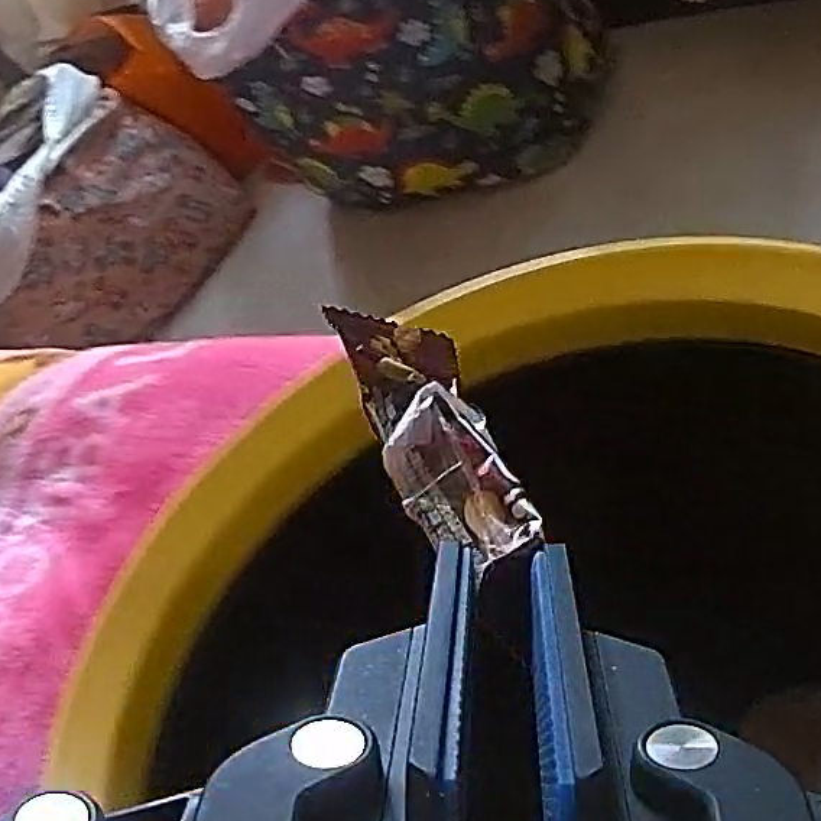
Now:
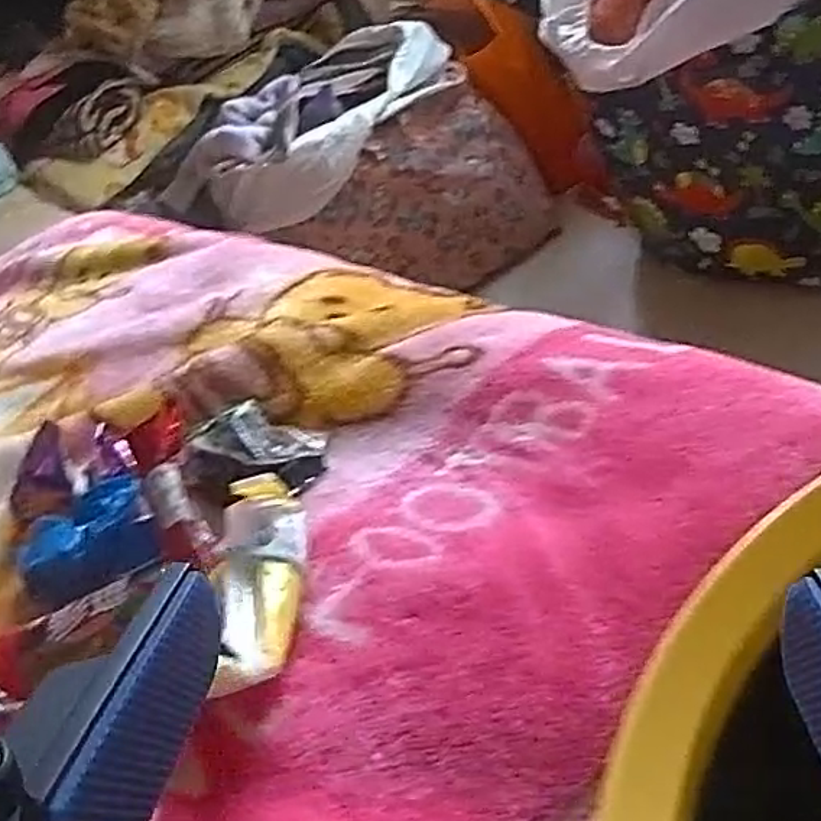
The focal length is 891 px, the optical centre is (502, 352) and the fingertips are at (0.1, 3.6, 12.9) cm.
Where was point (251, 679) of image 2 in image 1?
out of view
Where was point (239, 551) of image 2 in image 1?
out of view
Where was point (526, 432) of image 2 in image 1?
[63, 478]
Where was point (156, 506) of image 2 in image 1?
out of view
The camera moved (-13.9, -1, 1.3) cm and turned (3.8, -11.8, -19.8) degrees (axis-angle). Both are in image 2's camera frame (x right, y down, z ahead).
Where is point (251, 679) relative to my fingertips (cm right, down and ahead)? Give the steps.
In image 1: out of view, so can't triangulate
Depth ≈ 26.4 cm
Right of the camera ≈ -8.1 cm
Down from the camera ≈ 10.5 cm
Offset = (right, down, depth) - fingertips = (-8.1, 10.5, 26.4) - (0.1, 3.6, 12.9) = (-8.2, 6.9, 13.5) cm
Between the fingers? no
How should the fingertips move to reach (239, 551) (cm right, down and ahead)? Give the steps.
In image 1: out of view, so can't triangulate
Depth ≈ 31.6 cm
Right of the camera ≈ -9.8 cm
Down from the camera ≈ 7.4 cm
Offset = (right, down, depth) - fingertips = (-9.8, 7.4, 31.6) - (0.1, 3.6, 12.9) = (-9.9, 3.8, 18.7) cm
Between the fingers? no
